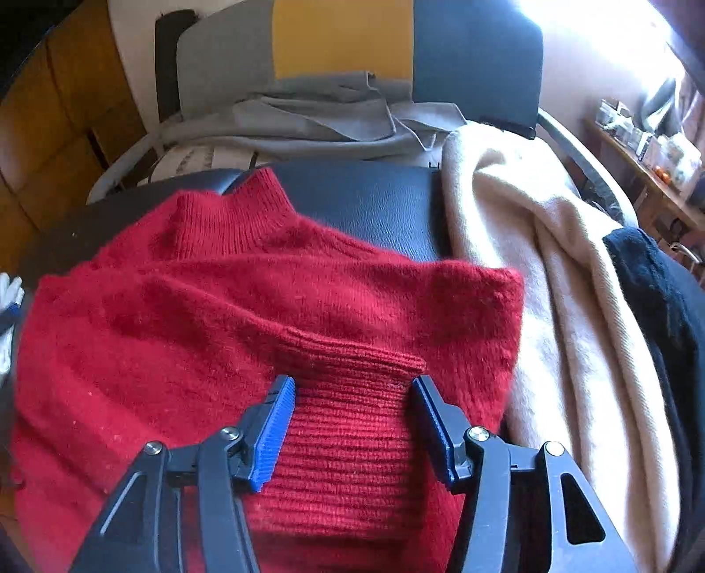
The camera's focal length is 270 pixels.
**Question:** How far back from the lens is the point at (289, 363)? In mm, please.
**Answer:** ~121 millimeters

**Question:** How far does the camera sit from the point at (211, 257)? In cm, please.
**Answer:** ~16 centimeters

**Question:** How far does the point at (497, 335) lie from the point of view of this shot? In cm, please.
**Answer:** ~11 centimeters

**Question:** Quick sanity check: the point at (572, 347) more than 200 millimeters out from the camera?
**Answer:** nope

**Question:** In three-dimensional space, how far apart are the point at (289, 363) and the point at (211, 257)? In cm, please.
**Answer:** ~10 centimeters

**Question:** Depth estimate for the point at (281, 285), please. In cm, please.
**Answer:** ~15 centimeters

